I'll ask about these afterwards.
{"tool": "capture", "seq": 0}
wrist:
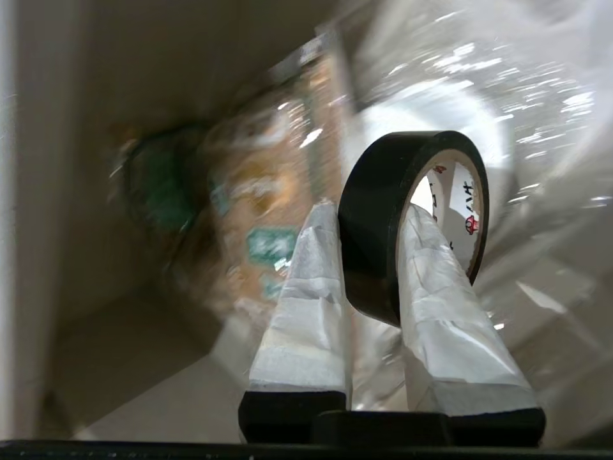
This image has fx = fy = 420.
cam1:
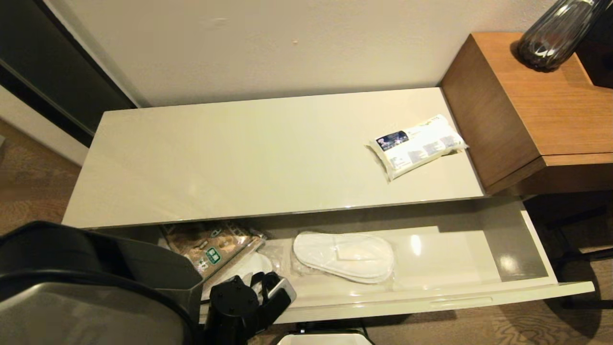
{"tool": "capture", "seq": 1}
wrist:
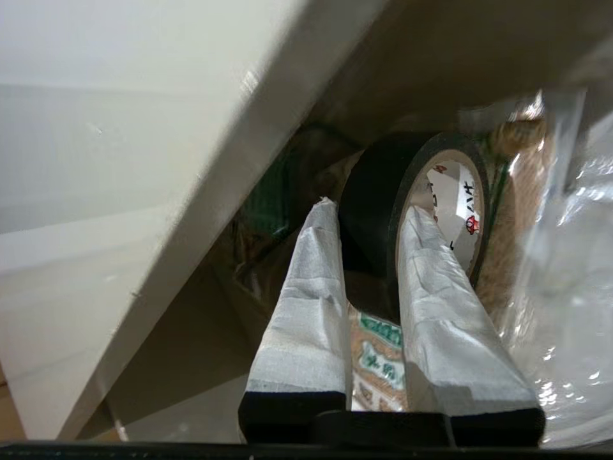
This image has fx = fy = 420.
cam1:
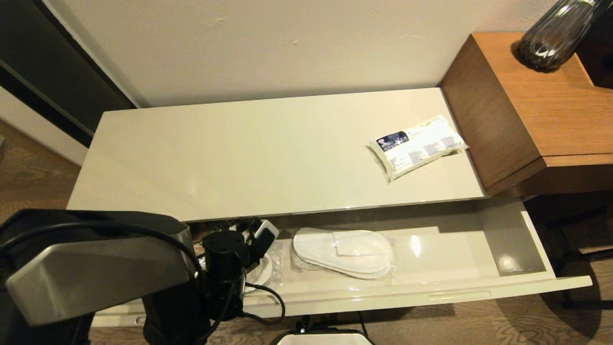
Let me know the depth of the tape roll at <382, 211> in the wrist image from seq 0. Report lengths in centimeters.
11.8 centimetres
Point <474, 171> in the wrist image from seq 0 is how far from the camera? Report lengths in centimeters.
16.4 centimetres
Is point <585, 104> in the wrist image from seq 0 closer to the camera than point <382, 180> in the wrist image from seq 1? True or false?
false
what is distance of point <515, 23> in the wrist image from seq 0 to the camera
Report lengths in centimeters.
23.7 centimetres
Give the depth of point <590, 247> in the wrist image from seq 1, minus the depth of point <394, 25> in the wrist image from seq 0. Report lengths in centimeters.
-5.3 centimetres
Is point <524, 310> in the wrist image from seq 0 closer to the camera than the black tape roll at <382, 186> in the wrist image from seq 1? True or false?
false
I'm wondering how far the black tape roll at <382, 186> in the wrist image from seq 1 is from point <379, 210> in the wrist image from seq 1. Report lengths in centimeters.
0.8 centimetres
